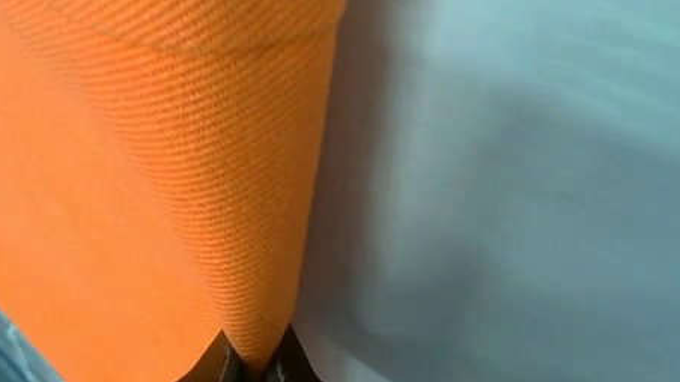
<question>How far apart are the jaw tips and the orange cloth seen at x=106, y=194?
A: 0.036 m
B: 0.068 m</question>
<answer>B: 0.068 m</answer>
